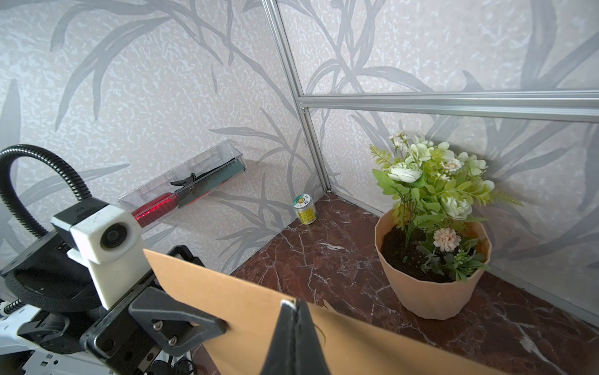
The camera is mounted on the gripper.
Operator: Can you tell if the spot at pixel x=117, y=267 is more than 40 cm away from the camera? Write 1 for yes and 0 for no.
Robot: 0
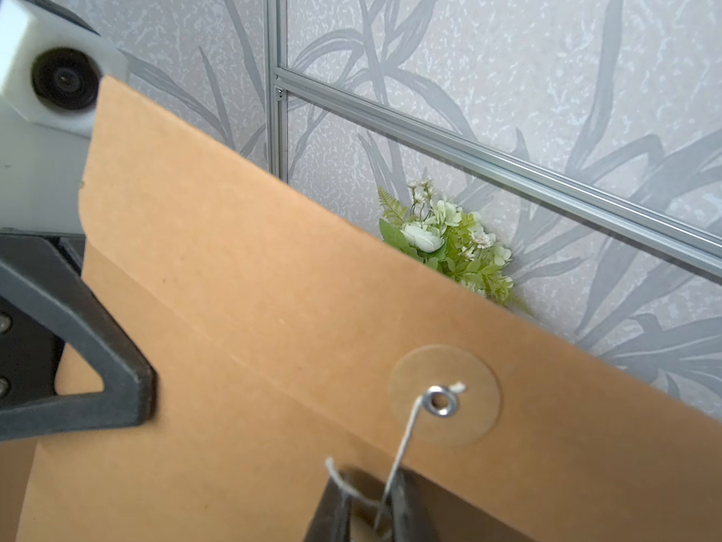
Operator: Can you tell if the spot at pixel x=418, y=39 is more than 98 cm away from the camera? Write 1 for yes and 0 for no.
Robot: 0
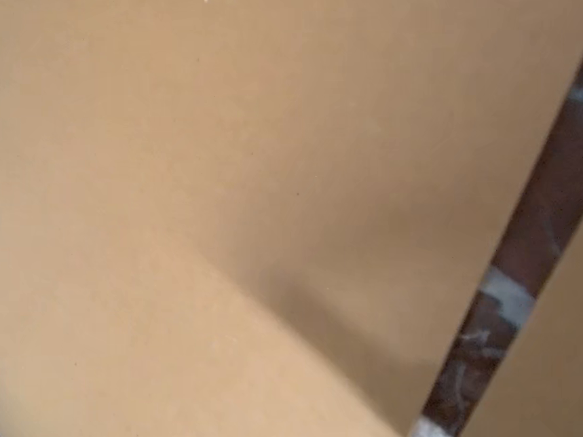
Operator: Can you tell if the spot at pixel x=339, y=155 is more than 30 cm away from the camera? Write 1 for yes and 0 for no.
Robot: 0
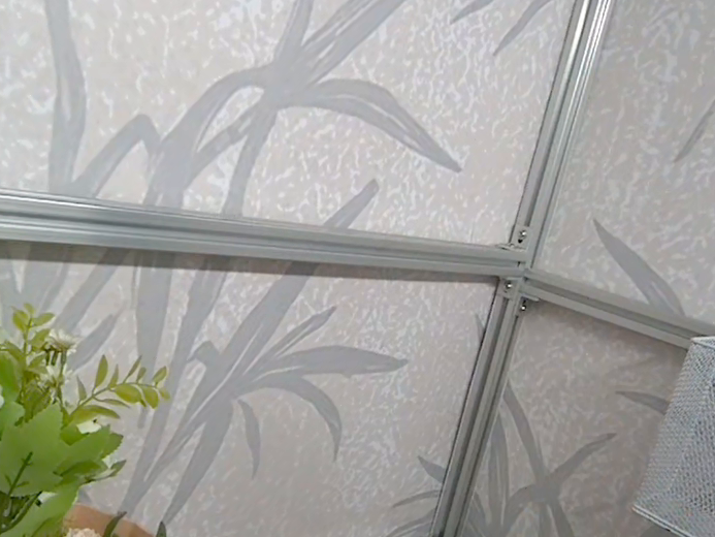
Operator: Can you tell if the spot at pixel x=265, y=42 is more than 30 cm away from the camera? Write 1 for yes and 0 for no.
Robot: 1
